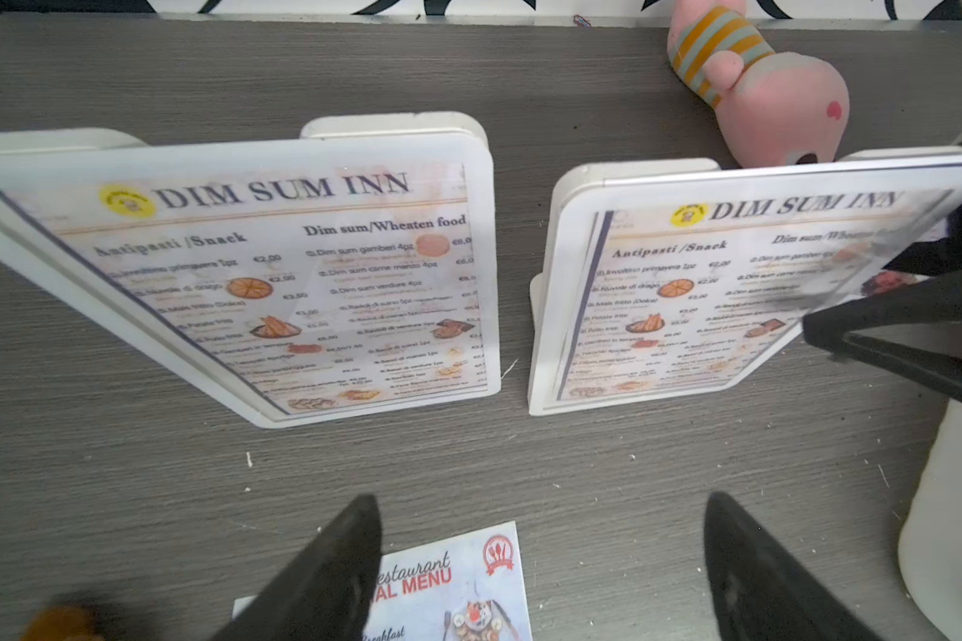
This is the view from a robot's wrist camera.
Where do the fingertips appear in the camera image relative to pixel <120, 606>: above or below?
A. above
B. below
A
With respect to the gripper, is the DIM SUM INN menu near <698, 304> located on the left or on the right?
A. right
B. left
A
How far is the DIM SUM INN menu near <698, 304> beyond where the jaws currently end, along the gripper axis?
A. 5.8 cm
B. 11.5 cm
B
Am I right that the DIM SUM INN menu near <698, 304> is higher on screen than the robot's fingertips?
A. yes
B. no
A
